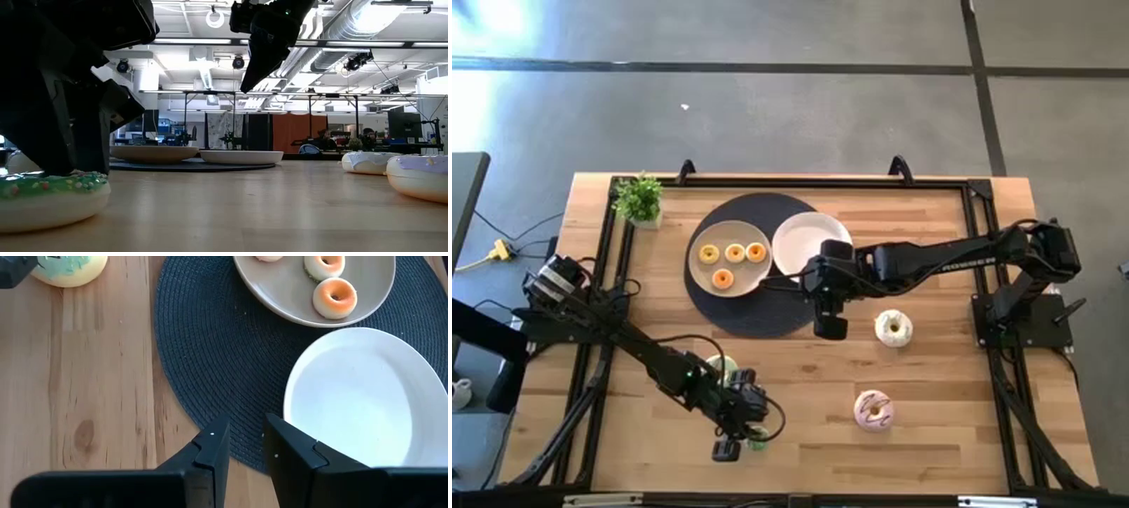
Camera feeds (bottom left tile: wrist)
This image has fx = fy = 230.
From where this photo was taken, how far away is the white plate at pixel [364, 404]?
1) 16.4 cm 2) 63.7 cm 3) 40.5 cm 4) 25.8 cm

4)

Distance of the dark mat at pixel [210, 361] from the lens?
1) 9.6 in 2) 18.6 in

1)

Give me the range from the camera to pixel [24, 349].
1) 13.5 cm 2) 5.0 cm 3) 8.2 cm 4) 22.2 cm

4)

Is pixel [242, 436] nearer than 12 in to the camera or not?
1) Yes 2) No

1)

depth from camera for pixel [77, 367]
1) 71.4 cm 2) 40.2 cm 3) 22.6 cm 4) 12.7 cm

3)

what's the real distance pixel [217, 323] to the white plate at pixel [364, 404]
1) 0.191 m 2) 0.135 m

1)

